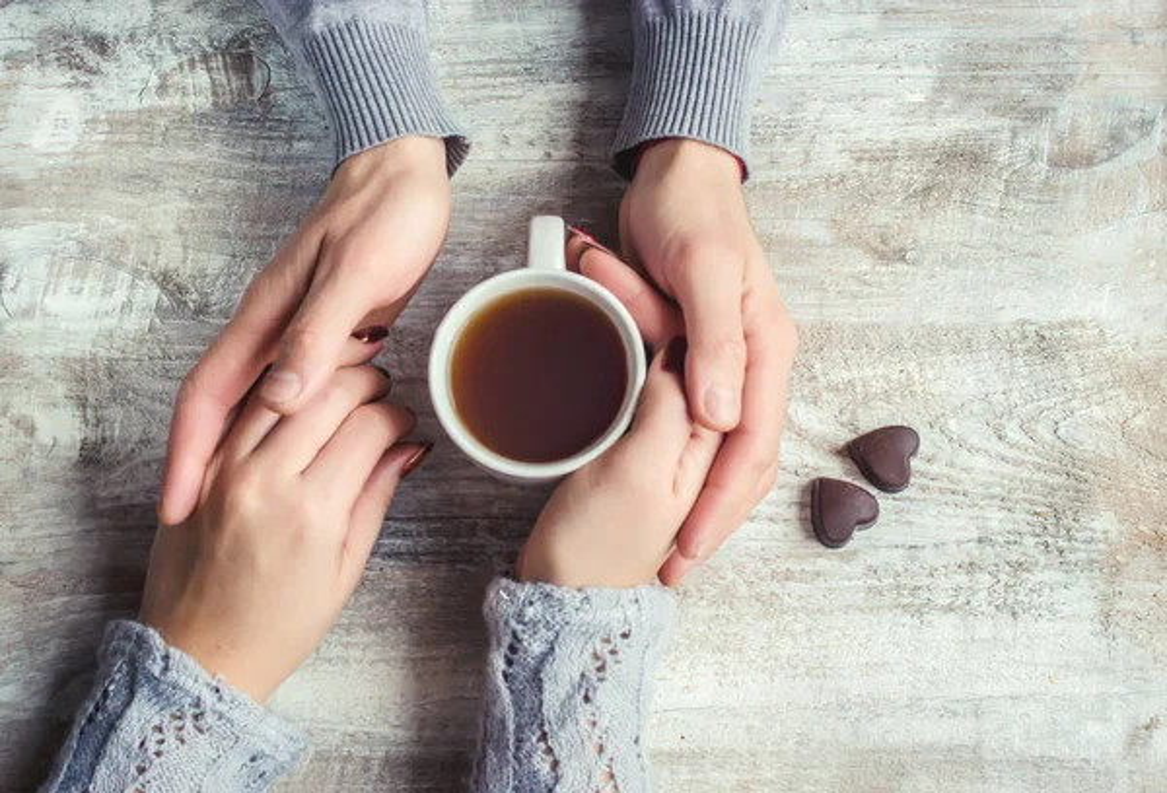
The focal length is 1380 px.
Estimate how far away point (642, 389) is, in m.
0.527
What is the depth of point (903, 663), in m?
0.578
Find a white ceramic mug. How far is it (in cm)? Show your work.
Position in the image: (508, 284)
Edge pixels: (504, 479), (561, 218)
Size in pixels = sqrt((561 - 504)^2 + (479 - 218)^2) = 267 px
Physical size ≈ 10.1 cm
Distance from the camera = focal length * physical size / size in pixels = 1380 * 10.1 / 267 = 52.2 cm
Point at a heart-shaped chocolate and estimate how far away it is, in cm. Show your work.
Position in the image: (885, 457)
Edge pixels: (847, 449), (911, 459)
Size in pixels = sqrt((911 - 847)^2 + (459 - 449)^2) = 65 px
Physical size ≈ 2.7 cm
Distance from the camera = focal length * physical size / size in pixels = 1380 * 2.7 / 65 = 57.3 cm
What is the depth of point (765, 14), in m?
0.590
